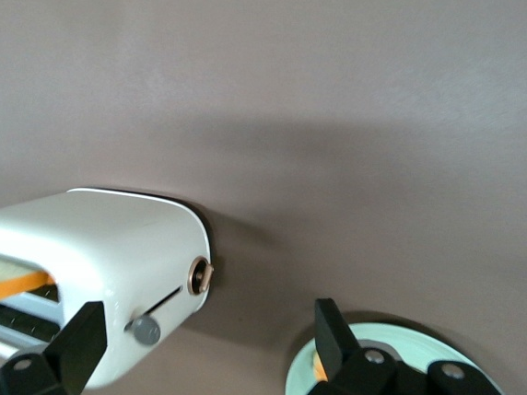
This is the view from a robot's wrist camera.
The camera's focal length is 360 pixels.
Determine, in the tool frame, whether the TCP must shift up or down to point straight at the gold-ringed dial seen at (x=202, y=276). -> Down
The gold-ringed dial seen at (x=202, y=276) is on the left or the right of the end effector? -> Left
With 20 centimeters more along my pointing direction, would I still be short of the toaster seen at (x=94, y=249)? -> Nope
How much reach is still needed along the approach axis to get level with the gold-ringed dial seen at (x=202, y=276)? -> 8.0 inches
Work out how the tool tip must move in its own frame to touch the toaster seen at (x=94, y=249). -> Left: 4.1 inches, down: 0.8 inches, forward: 4.9 inches
